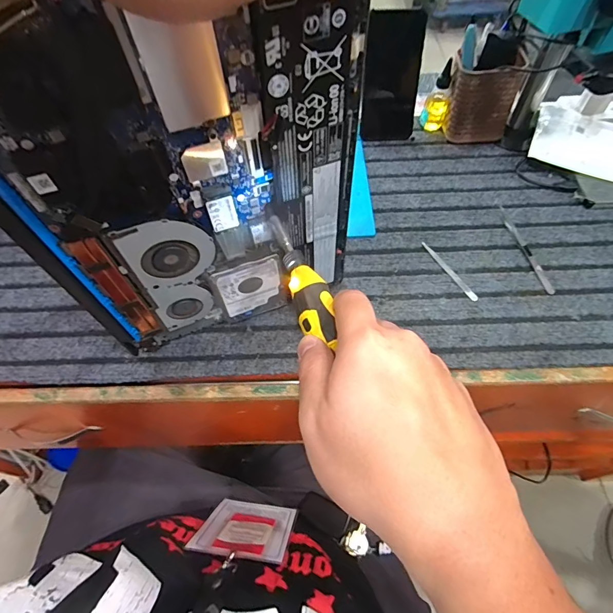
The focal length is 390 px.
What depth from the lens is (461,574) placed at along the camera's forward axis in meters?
0.157

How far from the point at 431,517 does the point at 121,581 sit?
24.9cm

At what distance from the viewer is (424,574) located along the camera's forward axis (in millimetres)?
164

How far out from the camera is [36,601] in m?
0.274

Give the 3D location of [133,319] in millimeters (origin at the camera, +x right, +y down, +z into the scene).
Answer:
(-166, 13, 375)

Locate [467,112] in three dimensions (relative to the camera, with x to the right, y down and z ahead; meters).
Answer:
(0.233, -0.281, 0.566)

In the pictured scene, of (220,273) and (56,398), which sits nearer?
(220,273)

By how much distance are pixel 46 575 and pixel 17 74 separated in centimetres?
34.6

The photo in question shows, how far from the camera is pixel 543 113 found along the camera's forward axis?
0.579m

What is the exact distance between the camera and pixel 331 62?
23.6 centimetres

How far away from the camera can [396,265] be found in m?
0.492

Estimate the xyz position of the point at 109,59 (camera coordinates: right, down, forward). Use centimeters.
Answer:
(-10.0, -12.5, 19.8)

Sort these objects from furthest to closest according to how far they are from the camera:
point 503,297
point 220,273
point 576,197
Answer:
point 576,197
point 503,297
point 220,273

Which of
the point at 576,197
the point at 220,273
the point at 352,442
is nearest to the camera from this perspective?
the point at 352,442

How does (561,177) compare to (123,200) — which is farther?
(561,177)

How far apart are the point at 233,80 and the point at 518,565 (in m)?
0.281

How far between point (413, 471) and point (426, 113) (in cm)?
60.3

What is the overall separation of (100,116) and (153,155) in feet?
0.114

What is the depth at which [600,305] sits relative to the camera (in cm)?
45.0

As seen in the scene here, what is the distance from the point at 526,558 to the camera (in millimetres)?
167

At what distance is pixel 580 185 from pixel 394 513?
559mm

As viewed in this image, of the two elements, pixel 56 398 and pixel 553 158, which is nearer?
pixel 56 398

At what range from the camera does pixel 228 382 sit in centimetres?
42.4
